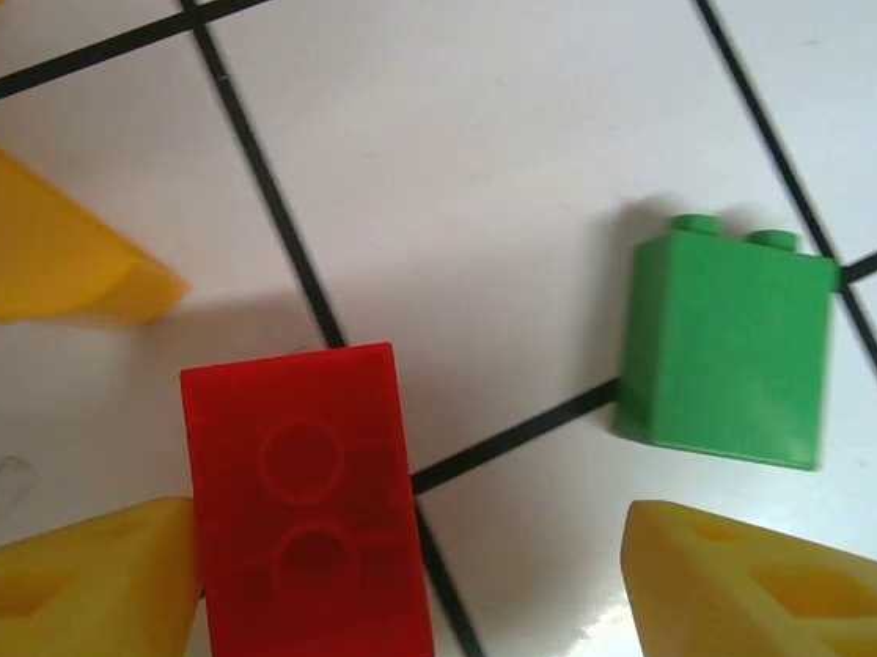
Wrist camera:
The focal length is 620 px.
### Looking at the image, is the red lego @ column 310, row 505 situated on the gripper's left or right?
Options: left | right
left

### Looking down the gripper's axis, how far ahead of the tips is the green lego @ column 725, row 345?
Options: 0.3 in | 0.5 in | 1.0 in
1.0 in

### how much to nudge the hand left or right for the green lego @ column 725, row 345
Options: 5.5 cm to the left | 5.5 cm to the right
5.5 cm to the right

